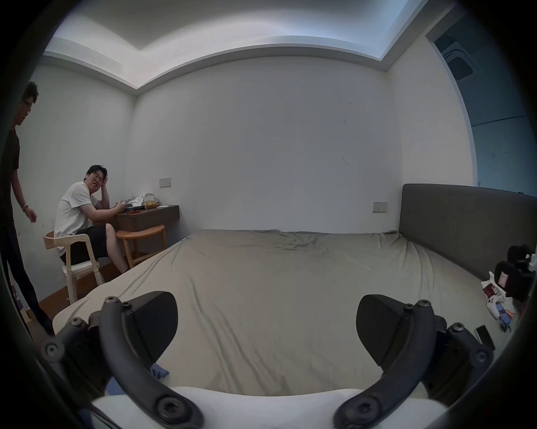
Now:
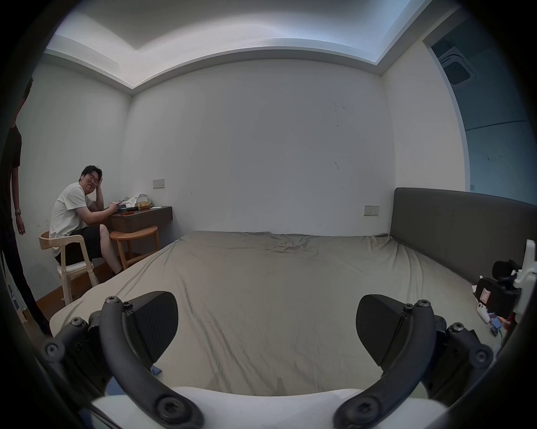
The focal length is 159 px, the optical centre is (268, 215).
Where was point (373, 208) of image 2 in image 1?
[382, 204]
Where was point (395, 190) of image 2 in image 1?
[403, 186]
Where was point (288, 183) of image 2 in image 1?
[296, 180]
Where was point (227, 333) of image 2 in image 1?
[238, 333]
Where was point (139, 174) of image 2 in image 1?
[145, 173]
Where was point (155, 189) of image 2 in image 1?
[162, 188]
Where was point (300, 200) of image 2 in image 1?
[308, 197]
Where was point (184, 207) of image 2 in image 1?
[191, 206]
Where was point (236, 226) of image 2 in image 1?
[243, 224]
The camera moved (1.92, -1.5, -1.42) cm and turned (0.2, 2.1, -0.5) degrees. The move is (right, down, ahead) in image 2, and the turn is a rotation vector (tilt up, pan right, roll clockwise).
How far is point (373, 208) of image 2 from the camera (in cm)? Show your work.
Match in image 1: (382, 204)
Lens distortion: too large to triangulate
Estimated depth ≈ 132.6 cm
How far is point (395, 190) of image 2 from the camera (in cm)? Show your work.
Match in image 1: (403, 186)
Lens distortion: too large to triangulate
Estimated depth ≈ 122.0 cm
